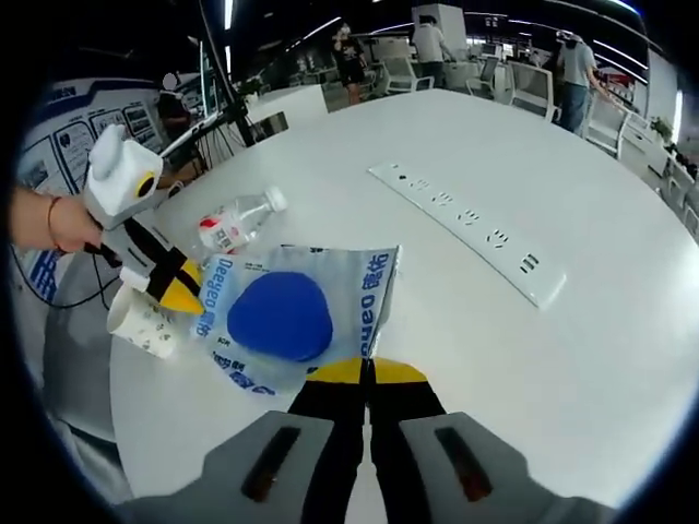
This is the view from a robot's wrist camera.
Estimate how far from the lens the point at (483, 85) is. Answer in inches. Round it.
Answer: approximately 74 in
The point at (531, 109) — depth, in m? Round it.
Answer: approximately 1.32 m
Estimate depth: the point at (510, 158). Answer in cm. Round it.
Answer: approximately 30 cm
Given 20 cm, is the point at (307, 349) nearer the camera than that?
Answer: yes
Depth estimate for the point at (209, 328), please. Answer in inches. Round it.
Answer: approximately 7 in
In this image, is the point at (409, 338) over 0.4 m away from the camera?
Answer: no
